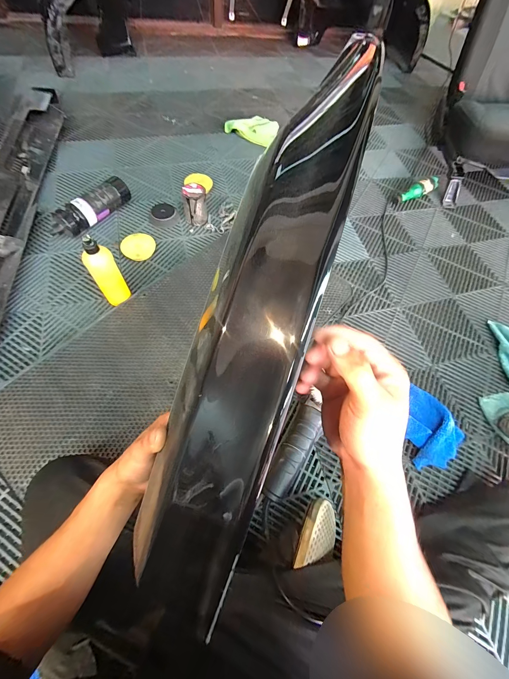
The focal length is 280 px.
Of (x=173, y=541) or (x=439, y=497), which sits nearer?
(x=173, y=541)

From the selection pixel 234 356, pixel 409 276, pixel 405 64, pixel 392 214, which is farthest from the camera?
pixel 405 64

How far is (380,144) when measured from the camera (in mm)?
1213

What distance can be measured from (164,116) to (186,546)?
1.57 meters

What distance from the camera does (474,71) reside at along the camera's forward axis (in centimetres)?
108.7

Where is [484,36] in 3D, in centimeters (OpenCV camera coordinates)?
(84.1, -111.1, 101.7)

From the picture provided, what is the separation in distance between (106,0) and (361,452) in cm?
209.8

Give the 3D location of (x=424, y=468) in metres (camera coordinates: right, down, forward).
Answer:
(0.395, 0.299, 0.644)

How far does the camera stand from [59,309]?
754 millimetres

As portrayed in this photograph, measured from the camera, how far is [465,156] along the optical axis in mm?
1015

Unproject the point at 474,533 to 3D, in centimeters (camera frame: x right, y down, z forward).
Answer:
(40.7, 35.9, 51.4)

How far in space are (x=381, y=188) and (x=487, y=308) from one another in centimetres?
58.9

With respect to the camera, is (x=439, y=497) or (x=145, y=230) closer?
(x=439, y=497)

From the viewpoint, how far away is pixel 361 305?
0.83 metres

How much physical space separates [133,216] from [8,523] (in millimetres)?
864

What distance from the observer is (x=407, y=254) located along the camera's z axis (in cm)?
93.9

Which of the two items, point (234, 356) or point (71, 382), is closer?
point (234, 356)

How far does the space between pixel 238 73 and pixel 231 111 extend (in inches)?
11.91

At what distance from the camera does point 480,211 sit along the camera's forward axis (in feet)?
3.49

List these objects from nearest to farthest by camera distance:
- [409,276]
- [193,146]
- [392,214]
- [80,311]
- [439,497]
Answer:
[439,497] < [80,311] < [409,276] < [392,214] < [193,146]

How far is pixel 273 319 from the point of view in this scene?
8.18 inches

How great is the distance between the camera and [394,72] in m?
1.57

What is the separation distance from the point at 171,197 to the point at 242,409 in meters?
0.99
